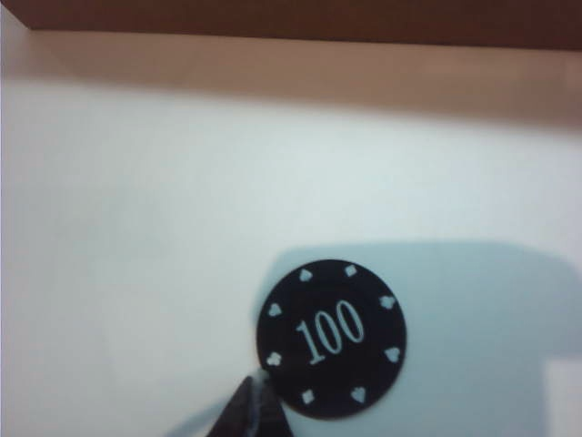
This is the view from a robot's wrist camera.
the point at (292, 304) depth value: 4.2 in
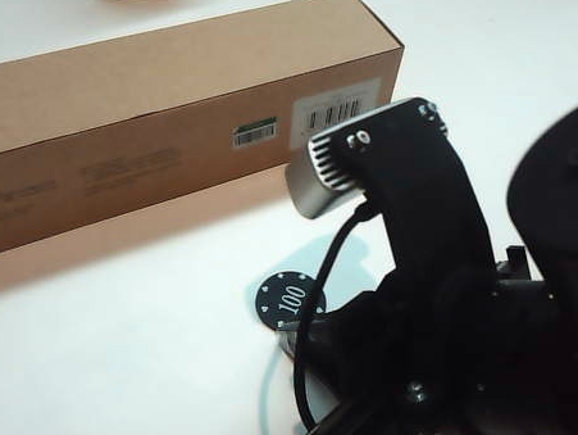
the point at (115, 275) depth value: 12.4 in
